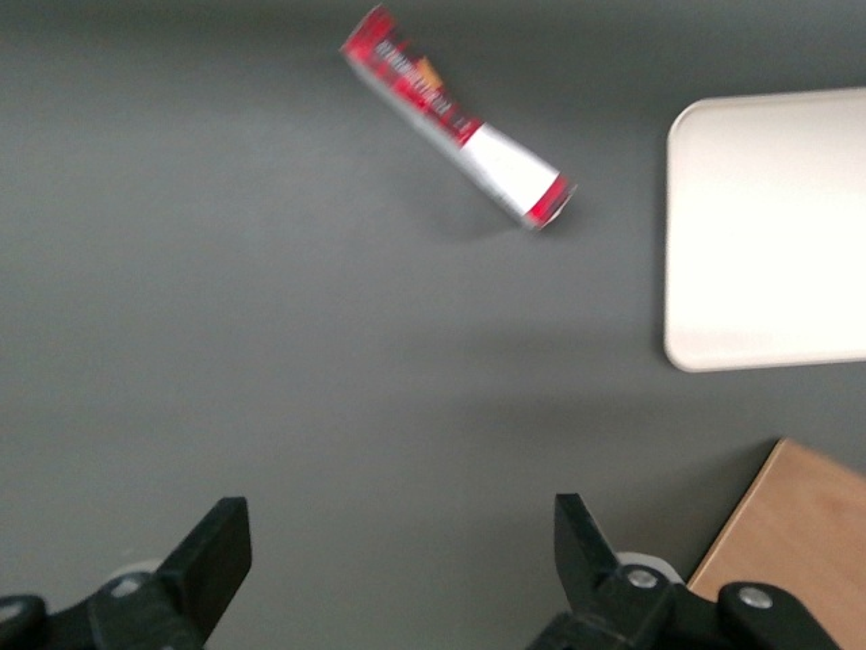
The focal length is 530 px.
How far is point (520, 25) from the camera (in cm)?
49.1
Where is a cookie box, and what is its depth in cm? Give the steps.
Position in the image: (453, 121)
Opposite edges: (356, 29), (558, 217)
Span in pixels = √((558 − 356)² + (217 − 29)²) = 276 px
Actual span ≈ 21.7 cm
Distance from the camera = focal length × actual span / span in pixels = 530 × 21.7 / 276 = 41.7 cm
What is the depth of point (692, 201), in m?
0.522
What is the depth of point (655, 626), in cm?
9.1
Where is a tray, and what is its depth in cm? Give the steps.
Position in the image: (771, 230)
Opposite edges: (764, 96), (764, 367)
Span in pixels = 367 − 96 = 271 px
Actual span ≈ 27.2 cm
Distance from the camera = focal length × actual span / span in pixels = 530 × 27.2 / 271 = 53.2 cm
